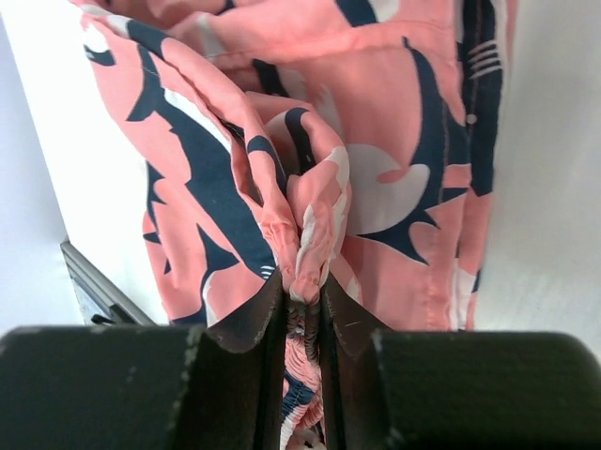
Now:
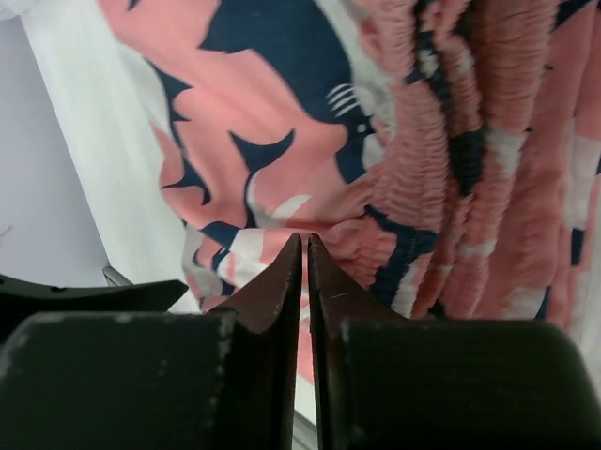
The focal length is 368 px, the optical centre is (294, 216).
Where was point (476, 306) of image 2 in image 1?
hidden
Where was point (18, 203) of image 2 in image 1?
out of view
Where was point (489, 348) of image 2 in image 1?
on the gripper
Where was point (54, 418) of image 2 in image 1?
on the gripper
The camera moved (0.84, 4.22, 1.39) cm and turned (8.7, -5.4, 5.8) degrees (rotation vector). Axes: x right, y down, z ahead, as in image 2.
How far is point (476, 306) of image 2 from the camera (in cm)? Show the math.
Same point in image 1: hidden, so can't triangulate
Depth ≈ 13.7 cm
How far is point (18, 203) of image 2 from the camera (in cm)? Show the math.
Same point in image 1: out of view, so can't triangulate
Depth ≈ 57.6 cm
